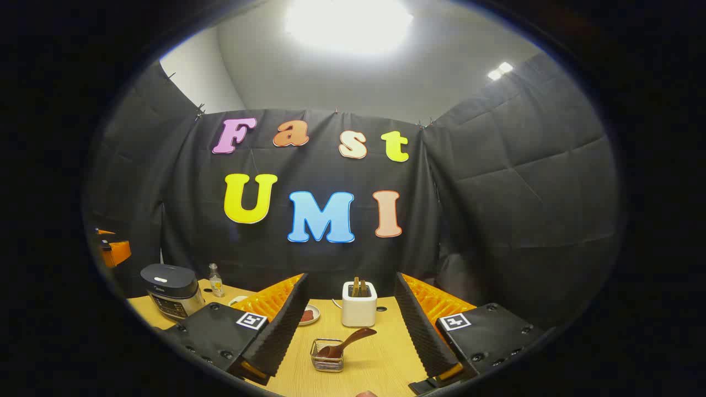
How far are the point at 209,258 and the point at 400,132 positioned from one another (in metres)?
1.740

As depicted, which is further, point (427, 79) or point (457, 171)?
point (427, 79)

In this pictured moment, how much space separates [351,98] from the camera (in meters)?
2.395

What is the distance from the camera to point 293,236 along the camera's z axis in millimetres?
937

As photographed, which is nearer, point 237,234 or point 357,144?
point 237,234

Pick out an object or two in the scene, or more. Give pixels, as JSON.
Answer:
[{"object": "spoon", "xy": [347, 341]}]

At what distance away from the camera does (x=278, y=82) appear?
196.6 centimetres

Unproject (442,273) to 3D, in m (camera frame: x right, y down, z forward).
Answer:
(0.570, 0.520, 0.931)

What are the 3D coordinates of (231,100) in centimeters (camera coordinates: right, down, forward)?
(-213.5, -203.0, 198.7)

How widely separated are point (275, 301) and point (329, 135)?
121.8 cm

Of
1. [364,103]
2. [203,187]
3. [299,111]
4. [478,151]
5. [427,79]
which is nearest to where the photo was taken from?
[478,151]

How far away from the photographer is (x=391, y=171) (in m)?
1.178

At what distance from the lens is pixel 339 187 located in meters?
1.065

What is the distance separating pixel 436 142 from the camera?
1131 mm

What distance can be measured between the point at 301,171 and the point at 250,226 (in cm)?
49.0

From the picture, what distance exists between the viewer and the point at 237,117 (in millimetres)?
1007

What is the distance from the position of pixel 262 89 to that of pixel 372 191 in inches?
112.15

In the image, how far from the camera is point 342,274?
0.952 m
